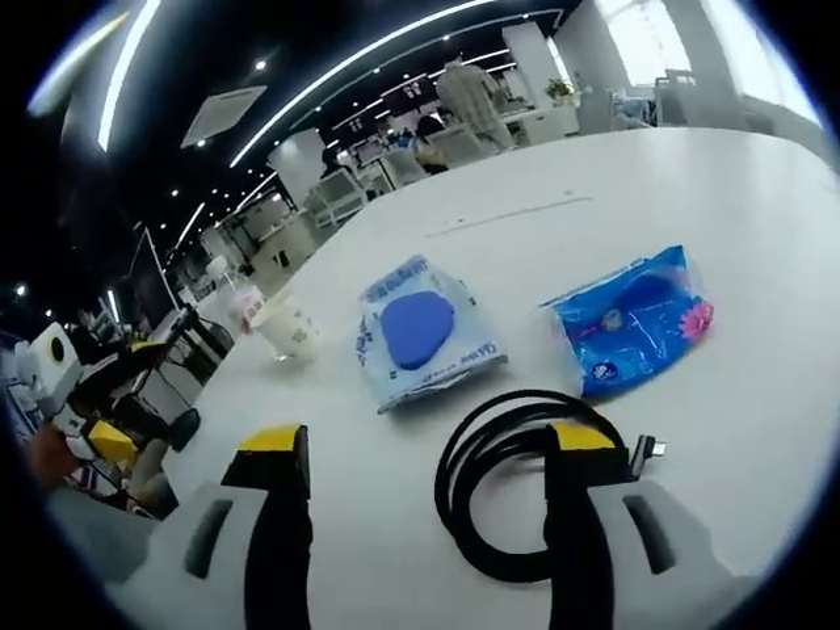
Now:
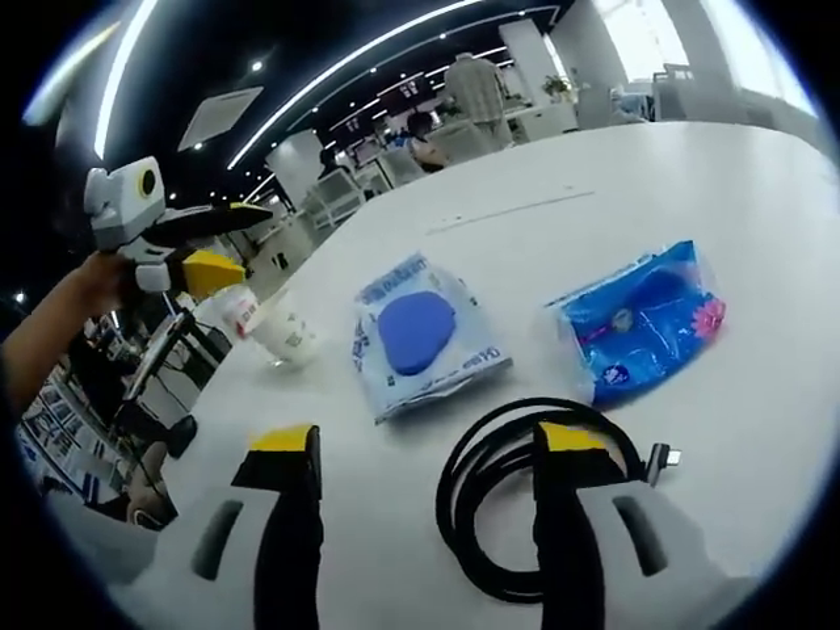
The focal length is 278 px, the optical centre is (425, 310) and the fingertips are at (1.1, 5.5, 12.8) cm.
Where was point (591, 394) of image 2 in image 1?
[580, 388]
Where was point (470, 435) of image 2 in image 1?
[466, 423]
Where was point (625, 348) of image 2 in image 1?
[614, 346]
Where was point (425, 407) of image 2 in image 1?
[425, 398]
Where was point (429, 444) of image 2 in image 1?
[428, 432]
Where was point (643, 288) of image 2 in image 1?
[632, 290]
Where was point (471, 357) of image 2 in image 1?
[469, 353]
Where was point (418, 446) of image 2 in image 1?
[417, 434]
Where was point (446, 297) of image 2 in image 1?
[446, 297]
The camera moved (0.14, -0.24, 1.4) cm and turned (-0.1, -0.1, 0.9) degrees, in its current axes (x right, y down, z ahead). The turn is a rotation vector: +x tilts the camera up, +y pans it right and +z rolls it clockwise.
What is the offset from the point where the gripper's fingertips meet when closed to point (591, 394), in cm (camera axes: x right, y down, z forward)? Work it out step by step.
Match in image 1: (580, 388)
Lens distortion: too large to triangulate
Depth by eye ≈ 13.7 cm
Right of the camera ≈ 9.7 cm
Down from the camera ≈ 4.9 cm
Offset = (right, down, depth) - fingertips = (9.7, 4.9, 13.7) - (1.1, 5.5, 12.8) = (8.6, -0.6, 0.9) cm
Is that point where the fingertips would close? no
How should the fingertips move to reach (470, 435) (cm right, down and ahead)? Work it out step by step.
Match in image 1: (466, 423)
Lens distortion: too large to triangulate
Depth by eye ≈ 15.2 cm
Right of the camera ≈ 2.7 cm
Down from the camera ≈ 7.4 cm
Offset = (right, down, depth) - fingertips = (2.7, 7.4, 15.2) - (1.1, 5.5, 12.8) = (1.6, 1.9, 2.4) cm
Is that point where the fingertips would close? no
